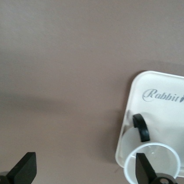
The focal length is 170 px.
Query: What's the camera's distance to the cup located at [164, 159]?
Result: Roughly 326 millimetres
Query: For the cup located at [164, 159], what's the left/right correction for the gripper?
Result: Right: 143 millimetres
